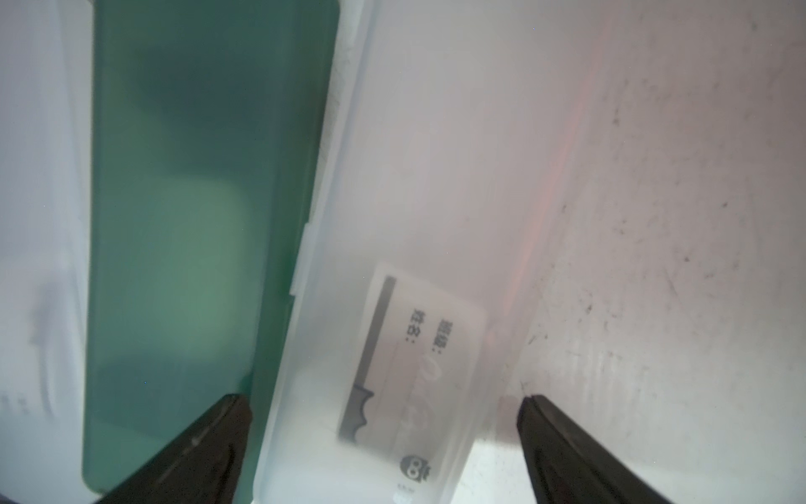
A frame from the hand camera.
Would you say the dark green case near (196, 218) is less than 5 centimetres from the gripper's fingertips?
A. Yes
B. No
B
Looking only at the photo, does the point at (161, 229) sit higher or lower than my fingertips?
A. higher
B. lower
A
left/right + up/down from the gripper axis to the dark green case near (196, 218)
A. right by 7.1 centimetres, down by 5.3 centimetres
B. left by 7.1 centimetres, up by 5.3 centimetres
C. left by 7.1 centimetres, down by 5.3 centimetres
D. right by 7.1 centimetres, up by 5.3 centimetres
B
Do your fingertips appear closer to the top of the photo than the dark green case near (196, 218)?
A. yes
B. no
B
